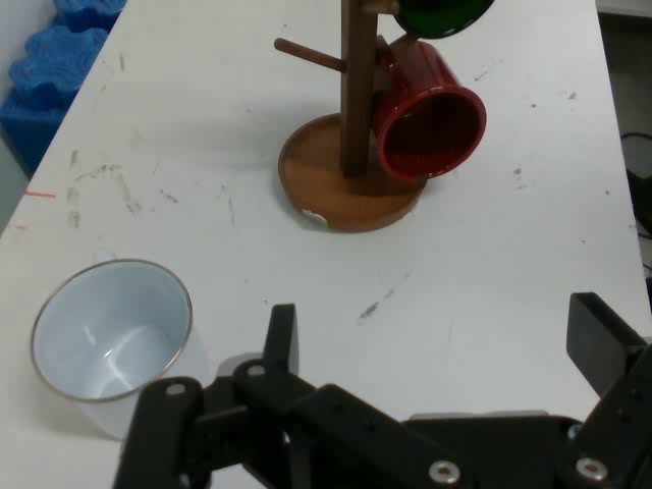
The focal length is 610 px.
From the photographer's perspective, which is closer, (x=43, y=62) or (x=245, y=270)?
(x=245, y=270)

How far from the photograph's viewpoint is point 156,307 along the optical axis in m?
0.476

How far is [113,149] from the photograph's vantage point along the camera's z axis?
63.7 centimetres

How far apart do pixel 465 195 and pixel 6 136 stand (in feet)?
2.827

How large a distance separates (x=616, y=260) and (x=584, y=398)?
5.49 inches

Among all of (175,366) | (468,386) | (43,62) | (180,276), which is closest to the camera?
(175,366)

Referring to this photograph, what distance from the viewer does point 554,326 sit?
1.675 ft

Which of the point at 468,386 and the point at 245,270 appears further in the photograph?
the point at 245,270

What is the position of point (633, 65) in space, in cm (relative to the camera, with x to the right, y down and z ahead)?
(73.0, -42.5, 148.1)

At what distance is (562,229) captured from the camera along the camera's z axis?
0.568 meters

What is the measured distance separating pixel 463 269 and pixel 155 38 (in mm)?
465

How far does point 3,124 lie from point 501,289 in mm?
909

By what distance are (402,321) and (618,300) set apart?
183 millimetres

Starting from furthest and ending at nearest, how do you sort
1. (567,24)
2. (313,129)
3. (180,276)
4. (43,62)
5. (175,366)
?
(43,62)
(567,24)
(313,129)
(180,276)
(175,366)

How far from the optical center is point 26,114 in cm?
103.3

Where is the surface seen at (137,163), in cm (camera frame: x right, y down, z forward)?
(-19.1, -8.1, 62.6)

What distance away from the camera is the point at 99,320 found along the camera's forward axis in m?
0.470

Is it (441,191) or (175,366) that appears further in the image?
(441,191)

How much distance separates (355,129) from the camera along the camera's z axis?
544 mm

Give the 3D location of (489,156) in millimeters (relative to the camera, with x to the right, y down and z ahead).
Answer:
(164, -88, 622)

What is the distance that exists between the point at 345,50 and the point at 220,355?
0.264 meters

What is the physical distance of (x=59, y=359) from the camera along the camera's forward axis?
43.1 cm

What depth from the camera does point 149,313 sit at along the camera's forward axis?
487mm
